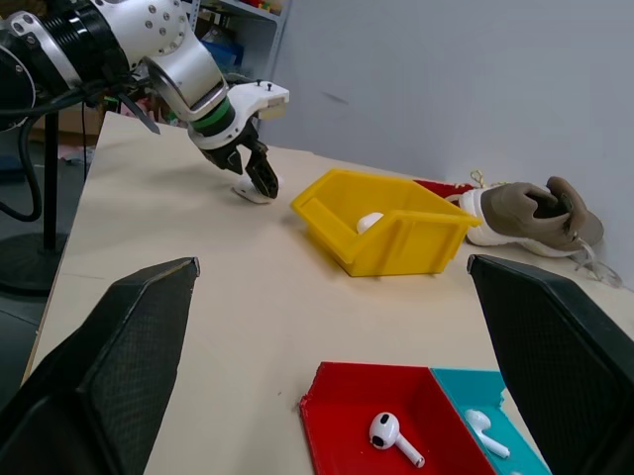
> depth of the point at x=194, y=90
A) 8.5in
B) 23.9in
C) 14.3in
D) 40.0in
C) 14.3in
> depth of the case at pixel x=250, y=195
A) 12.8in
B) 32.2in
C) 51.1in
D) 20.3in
D) 20.3in
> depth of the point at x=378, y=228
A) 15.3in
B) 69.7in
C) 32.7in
A) 15.3in
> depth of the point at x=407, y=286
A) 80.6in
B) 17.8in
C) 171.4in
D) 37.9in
B) 17.8in
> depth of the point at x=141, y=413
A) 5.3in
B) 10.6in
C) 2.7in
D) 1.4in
C) 2.7in
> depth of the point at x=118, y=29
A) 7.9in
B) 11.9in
B) 11.9in
